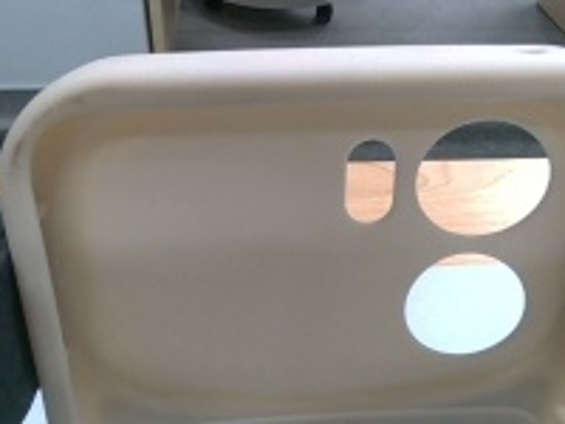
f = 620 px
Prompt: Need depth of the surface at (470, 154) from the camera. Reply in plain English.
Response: 140.6 cm from the camera.

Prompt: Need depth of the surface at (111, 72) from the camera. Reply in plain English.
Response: 6.6 cm from the camera.

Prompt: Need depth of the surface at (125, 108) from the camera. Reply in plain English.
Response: 6.8 cm from the camera.

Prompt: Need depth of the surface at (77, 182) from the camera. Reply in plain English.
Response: 7.4 cm from the camera.

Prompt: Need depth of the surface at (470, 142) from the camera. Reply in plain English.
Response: 143.1 cm from the camera.

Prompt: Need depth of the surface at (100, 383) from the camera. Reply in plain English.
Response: 8.8 cm from the camera.

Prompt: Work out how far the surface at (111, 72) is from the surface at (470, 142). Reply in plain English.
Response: My estimate is 144.6 cm.

